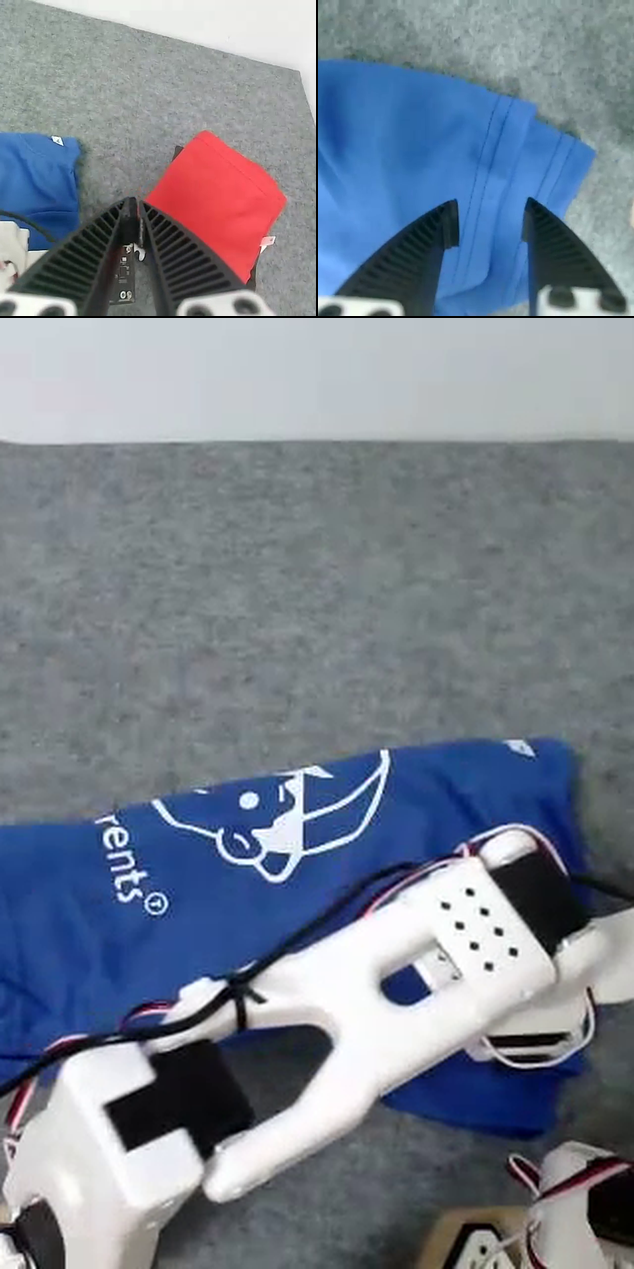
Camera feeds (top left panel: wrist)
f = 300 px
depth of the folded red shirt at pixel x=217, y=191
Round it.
Approx. 36 centimetres.
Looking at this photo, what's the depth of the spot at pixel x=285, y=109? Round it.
Approx. 55 centimetres.
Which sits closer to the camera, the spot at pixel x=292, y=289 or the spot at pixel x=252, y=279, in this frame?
The spot at pixel x=252, y=279.
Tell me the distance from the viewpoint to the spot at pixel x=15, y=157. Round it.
Approx. 35 centimetres.
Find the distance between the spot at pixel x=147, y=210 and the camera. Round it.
Approx. 13 centimetres.
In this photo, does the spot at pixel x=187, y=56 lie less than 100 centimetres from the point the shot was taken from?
Yes.
